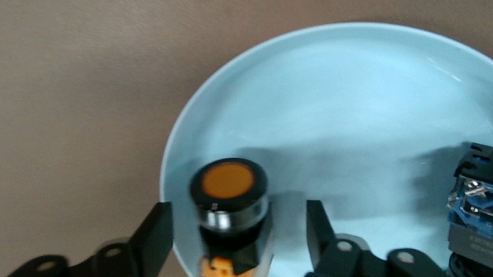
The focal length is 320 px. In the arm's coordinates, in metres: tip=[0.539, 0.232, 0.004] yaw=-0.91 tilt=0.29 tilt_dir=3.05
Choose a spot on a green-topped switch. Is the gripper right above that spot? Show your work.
Green-topped switch: pixel (487, 210)
Spot straight below the gripper: (240, 215)
Error right in the picture ≈ 0.103 m
Error up in the picture ≈ 0.027 m
Picture right, in the arm's axes = (cos(yaw), sin(yaw)) = (cos(-0.91), sin(-0.91)) = (0.614, -0.790)
Picture up, in the arm's axes = (-sin(yaw), cos(yaw)) = (0.790, 0.614)
Move = error right × picture right + error up × picture up = 0.103 × (0.614, -0.790) + 0.027 × (0.790, 0.614) = (0.085, -0.065) m
New position = tip + move = (0.539, 0.232) + (0.085, -0.065) = (0.624, 0.167) m
Length of the move = √(0.085² + (-0.065)²) = 0.107 m
Lined up (within 0.02 m)? 0.107 ≥ 0.02, so no
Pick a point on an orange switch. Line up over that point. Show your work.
Orange switch: pixel (228, 210)
Spot straight below the gripper: (240, 215)
Error right in the picture ≈ 0.003 m
Error up in the picture ≈ 0.023 m
Picture right, in the arm's axes = (cos(yaw), sin(yaw)) = (cos(-0.91), sin(-0.91)) = (0.614, -0.790)
Picture up, in the arm's axes = (-sin(yaw), cos(yaw)) = (0.790, 0.614)
Move = error right × picture right + error up × picture up = 0.003 × (0.614, -0.790) + 0.023 × (0.790, 0.614) = (0.020, 0.012) m
New position = tip + move = (0.539, 0.232) + (0.020, 0.012) = (0.559, 0.244) m
Length of the move = √(0.020² + 0.012²) = 0.023 m
Lined up before moving (within 0.02 m)? 0.023 ≥ 0.02, so no
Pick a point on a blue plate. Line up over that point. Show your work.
Blue plate: pixel (366, 83)
Spot straight below the gripper: (240, 215)
Error right in the picture ≈ 0.058 m
Error up in the picture ≈ 0.069 m
Picture right, in the arm's axes = (cos(yaw), sin(yaw)) = (cos(-0.91), sin(-0.91)) = (0.614, -0.790)
Picture up, in the arm's axes = (-sin(yaw), cos(yaw)) = (0.790, 0.614)
Move = error right × picture right + error up × picture up = 0.058 × (0.614, -0.790) + 0.069 × (0.790, 0.614) = (0.090, -0.003) m
New position = tip + move = (0.539, 0.232) + (0.090, -0.003) = (0.629, 0.229) m
Length of the move = √(0.090² + (-0.003)²) = 0.090 m
Lined up before moving (within 0.02 m)? 0.090 ≥ 0.02, so no
